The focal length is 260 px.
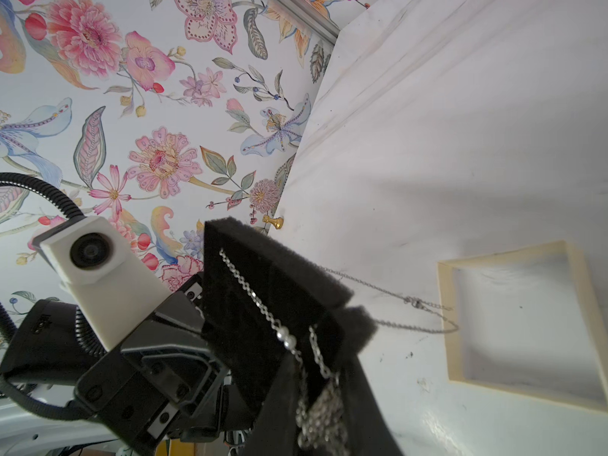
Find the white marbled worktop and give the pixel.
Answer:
(472, 118)

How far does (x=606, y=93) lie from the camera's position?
0.167 metres

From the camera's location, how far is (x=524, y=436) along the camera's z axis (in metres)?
0.164

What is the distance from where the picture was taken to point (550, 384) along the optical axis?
15.9 centimetres

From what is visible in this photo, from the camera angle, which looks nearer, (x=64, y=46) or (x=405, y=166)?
(x=405, y=166)

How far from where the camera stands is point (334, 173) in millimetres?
473

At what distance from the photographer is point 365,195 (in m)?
0.373

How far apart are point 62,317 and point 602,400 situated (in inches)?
14.43

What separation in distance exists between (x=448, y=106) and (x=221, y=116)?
0.530 m

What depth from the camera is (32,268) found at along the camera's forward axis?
0.561 meters

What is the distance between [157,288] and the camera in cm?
19.6

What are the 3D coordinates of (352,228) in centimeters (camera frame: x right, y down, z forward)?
(7.3, 0.0, 38.1)

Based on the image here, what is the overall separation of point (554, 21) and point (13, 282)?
929 mm

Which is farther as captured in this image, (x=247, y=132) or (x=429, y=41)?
(x=247, y=132)

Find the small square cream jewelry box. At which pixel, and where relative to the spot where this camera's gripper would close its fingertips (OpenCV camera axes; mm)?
(446, 323), offset (123, 32, 129)

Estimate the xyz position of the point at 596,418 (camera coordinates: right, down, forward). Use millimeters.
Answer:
(165, 101, 141)

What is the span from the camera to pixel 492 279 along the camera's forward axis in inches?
7.94

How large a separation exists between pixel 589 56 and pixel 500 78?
0.065 meters

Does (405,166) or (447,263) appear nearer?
(447,263)
